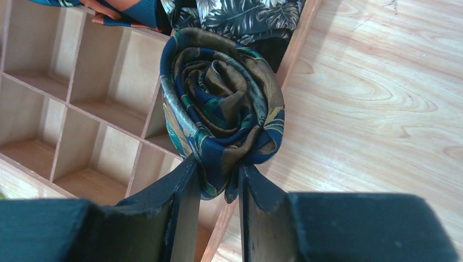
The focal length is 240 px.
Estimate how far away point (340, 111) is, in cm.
19.4
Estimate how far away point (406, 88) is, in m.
0.180
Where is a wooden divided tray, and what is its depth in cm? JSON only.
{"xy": [84, 137], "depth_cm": 24.2}
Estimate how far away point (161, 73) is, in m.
0.128
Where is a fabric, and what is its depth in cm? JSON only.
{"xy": [222, 96], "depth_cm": 13.6}
